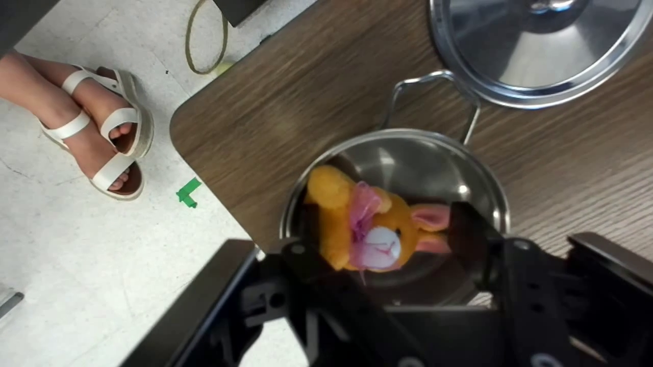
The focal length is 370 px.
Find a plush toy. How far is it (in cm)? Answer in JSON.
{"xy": [401, 216], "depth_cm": 15.3}
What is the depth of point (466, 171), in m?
0.16
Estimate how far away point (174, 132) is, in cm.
17.5
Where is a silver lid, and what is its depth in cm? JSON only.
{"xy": [535, 55], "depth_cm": 15.4}
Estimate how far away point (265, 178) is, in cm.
18.2
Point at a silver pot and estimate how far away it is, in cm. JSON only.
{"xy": [423, 158], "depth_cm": 16.3}
